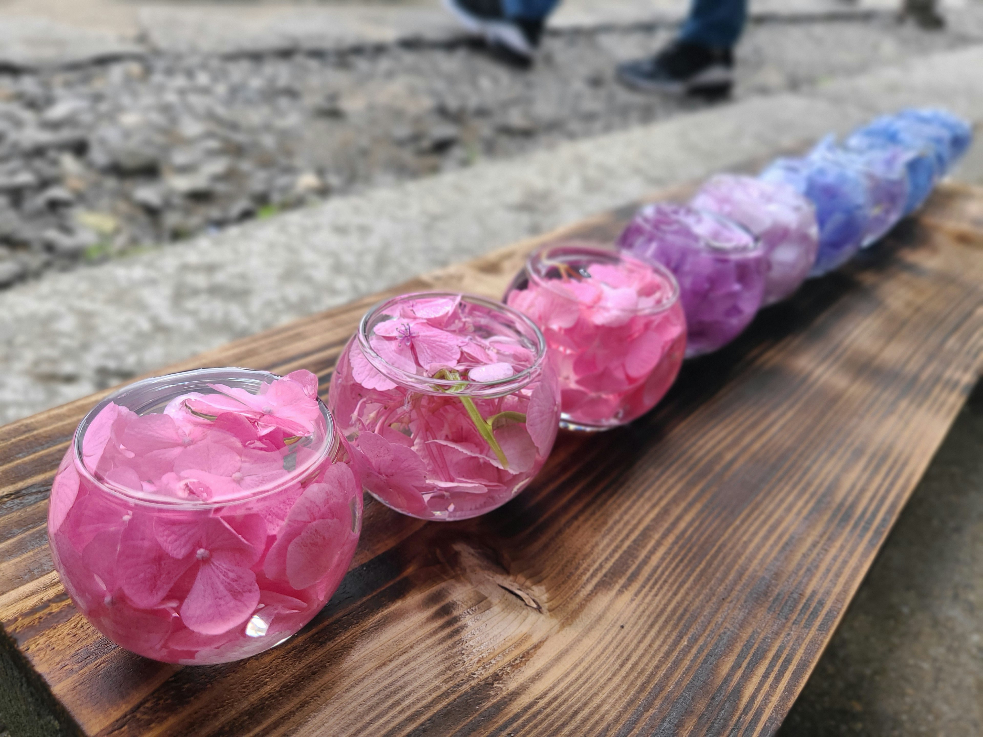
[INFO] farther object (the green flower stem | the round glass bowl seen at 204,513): The green flower stem
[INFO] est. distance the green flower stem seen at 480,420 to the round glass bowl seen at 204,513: 10 cm
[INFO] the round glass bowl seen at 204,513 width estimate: 9 cm
